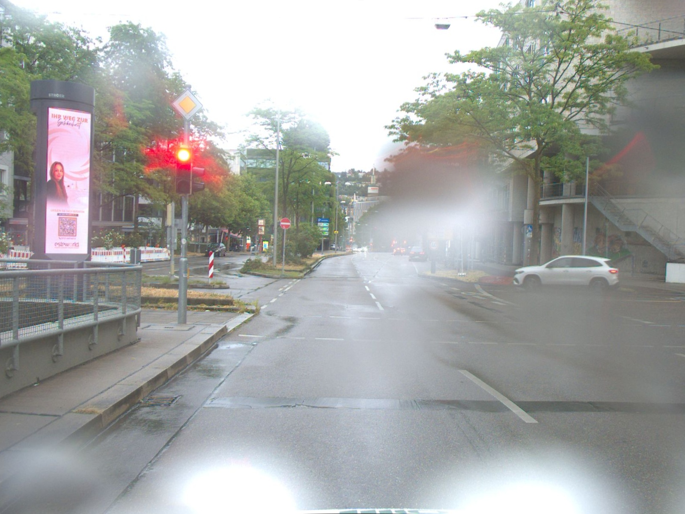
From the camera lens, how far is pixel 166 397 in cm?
737

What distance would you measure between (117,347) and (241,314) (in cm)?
663

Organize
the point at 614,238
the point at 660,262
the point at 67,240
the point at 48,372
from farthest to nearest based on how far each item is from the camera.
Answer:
the point at 614,238
the point at 660,262
the point at 67,240
the point at 48,372

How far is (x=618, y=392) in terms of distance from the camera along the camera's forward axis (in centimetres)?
774

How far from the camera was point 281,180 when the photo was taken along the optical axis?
173ft

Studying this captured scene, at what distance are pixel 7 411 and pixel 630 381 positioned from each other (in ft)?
22.8

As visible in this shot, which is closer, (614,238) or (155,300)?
(155,300)

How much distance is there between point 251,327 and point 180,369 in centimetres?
477

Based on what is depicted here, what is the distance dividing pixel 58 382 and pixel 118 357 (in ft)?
4.98

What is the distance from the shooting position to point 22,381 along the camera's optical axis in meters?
6.72

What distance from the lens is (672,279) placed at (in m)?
37.5

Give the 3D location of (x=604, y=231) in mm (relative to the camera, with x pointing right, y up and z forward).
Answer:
(16912, 1589, 44180)

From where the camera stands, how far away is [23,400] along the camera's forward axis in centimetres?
630

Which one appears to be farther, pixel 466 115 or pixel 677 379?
pixel 466 115

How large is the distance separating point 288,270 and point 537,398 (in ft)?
114

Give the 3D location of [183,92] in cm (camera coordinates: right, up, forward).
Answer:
(-291, 286, 1265)

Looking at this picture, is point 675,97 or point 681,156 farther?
point 681,156

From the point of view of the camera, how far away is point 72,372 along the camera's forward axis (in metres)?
7.68

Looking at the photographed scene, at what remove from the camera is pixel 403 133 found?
46.0 meters

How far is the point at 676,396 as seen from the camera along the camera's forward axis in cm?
769

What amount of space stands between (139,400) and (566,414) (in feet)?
13.9

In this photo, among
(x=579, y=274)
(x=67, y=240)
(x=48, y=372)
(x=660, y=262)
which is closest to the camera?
(x=48, y=372)

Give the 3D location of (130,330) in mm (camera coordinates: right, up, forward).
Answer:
(-2979, -990, 9814)
